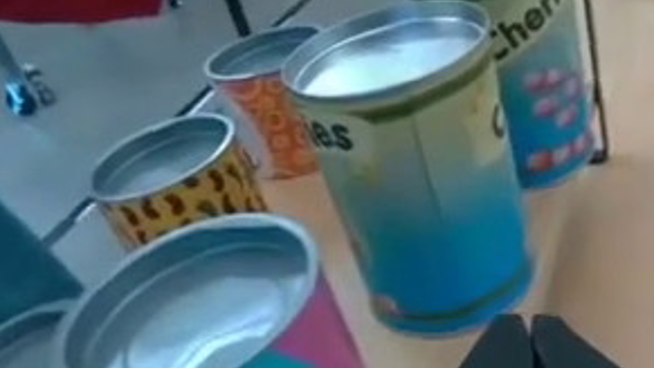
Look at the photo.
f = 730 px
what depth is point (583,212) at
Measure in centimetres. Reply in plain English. I'd say 36.0cm.
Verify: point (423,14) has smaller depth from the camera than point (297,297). No.
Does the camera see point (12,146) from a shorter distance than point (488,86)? No.
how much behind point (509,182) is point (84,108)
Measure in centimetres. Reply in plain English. It's 228.1cm farther away.
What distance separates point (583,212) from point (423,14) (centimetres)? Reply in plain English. About 16.6cm, straight-line.
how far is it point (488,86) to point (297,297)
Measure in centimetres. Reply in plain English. It's about 10.1cm.
